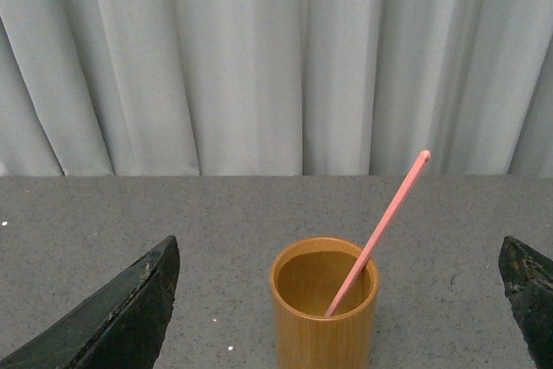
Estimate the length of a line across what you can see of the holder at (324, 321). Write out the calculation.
Physical size ~ 7.2 cm
Edges: (275, 313), (374, 313)
Size in the image = 374 - 275 = 99 px
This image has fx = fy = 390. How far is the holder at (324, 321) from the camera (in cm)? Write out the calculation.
Depth = focal length * physical size / size in the image = 390 * 7.2 / 99 = 28.4 cm
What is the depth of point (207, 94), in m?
0.591
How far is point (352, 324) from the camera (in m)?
0.271
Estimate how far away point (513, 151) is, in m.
0.655
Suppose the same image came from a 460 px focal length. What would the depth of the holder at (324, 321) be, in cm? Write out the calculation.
Depth = focal length * physical size / size in the image = 460 * 7.2 / 99 = 33.5 cm
